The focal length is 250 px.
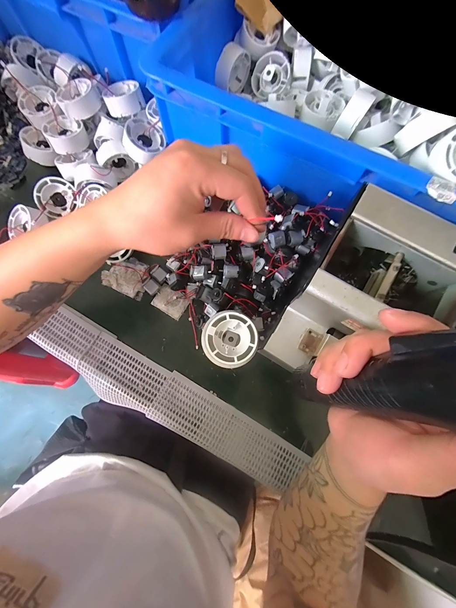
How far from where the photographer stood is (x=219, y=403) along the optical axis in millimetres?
334

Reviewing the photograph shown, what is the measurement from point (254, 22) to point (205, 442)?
0.57 meters

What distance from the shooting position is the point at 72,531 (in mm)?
246

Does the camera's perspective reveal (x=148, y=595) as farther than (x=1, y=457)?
No

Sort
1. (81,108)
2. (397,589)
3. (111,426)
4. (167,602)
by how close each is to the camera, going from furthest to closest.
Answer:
(397,589)
(111,426)
(81,108)
(167,602)

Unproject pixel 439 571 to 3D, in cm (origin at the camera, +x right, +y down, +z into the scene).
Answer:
(24.8, 31.4, 29.6)

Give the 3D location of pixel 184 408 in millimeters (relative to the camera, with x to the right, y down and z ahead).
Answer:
(-58, 139, 335)

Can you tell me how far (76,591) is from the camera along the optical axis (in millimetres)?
204

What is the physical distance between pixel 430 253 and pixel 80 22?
523 millimetres

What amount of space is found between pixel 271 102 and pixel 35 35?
409 millimetres

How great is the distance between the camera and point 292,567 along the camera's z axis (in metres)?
0.25

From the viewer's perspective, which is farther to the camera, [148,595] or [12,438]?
[12,438]

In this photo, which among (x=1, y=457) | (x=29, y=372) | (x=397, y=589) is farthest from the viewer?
(x=1, y=457)

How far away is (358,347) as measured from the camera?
0.15m

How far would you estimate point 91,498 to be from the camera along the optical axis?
11.23 inches

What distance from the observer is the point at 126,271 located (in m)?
0.37

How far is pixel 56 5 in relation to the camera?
320mm

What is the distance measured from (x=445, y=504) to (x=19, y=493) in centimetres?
56.9

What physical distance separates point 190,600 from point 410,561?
268 millimetres

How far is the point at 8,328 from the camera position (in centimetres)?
23.9

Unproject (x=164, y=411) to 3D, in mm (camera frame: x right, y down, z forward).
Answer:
(-84, 143, 335)

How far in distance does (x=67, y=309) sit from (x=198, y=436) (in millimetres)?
242

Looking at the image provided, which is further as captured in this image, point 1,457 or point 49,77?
point 1,457
